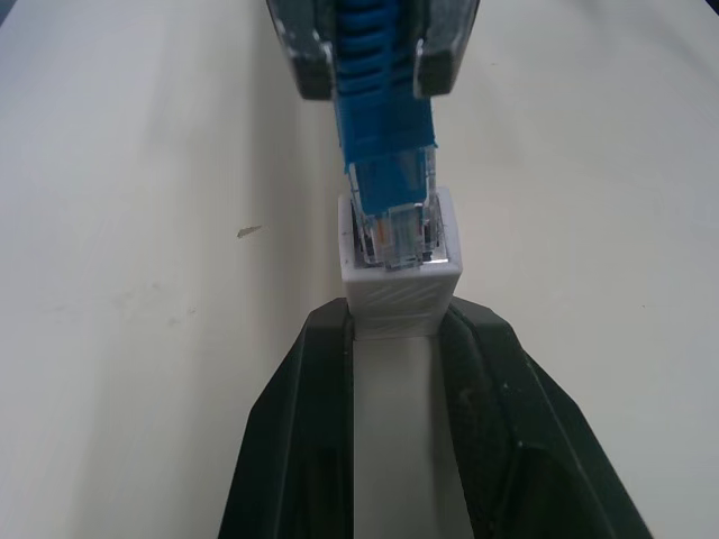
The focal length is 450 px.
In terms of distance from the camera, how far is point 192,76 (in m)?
0.160

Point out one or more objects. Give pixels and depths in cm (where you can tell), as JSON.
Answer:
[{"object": "white coupler", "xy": [398, 286], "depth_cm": 7.7}, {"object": "blue cable", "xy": [382, 124]}]

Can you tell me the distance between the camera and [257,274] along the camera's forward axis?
11.5 cm

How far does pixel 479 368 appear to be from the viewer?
68 mm

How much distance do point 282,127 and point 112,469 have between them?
10.6 cm

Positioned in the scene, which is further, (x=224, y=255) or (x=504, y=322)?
(x=224, y=255)

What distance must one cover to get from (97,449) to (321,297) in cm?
5.9

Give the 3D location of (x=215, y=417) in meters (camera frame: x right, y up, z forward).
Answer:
(-0.032, -0.032, 0.098)

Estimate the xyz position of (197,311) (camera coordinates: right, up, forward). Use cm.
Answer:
(-4.0, -1.0, 11.0)

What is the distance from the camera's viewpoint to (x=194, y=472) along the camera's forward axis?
9.3cm

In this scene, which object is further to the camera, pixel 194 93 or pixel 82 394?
pixel 194 93

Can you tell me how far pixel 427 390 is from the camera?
9.4 cm

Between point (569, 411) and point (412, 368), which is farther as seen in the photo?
point (412, 368)

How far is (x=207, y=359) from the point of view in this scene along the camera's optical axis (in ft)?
0.343

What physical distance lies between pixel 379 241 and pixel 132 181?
10.0cm

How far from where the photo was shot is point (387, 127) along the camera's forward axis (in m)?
0.062

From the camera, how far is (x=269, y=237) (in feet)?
0.396

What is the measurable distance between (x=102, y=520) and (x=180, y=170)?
0.095 m
